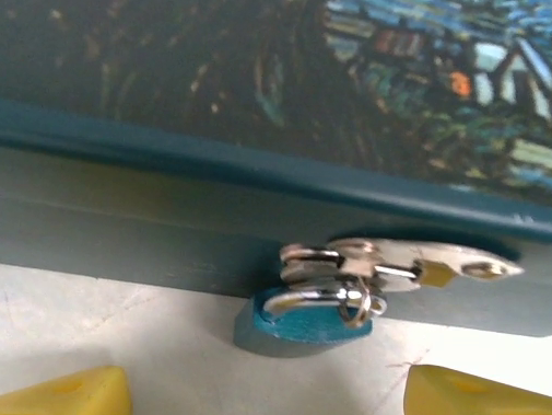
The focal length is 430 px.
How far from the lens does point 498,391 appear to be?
0.076 metres

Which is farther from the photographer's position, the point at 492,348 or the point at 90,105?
the point at 492,348

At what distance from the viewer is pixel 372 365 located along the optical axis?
10.8 centimetres

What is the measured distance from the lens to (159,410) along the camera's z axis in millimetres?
93

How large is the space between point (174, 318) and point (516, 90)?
8.4 centimetres

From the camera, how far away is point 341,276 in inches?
2.58

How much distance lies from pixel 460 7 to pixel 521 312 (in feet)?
0.224

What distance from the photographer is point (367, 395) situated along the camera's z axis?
0.346 ft

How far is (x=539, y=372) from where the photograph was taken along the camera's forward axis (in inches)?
4.68

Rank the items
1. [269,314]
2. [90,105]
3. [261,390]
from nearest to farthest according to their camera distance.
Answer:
[90,105] < [269,314] < [261,390]

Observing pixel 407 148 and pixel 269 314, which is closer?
pixel 407 148

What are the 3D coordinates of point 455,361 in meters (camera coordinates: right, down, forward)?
(0.048, 0.041, 0.114)

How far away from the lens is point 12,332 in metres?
0.092

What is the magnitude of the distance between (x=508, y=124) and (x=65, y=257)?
79 mm

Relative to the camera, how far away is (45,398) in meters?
0.072

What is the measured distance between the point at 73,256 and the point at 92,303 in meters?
0.020

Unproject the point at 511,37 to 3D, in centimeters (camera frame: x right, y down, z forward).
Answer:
(2.6, -1.9, 4.9)

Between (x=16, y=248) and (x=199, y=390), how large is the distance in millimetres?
50

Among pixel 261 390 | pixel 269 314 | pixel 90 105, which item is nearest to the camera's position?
pixel 90 105

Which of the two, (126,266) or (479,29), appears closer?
(479,29)

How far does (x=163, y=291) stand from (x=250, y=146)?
0.075 m

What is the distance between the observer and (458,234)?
4.3cm

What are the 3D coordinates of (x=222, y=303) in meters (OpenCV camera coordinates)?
(-0.013, 0.024, 0.105)
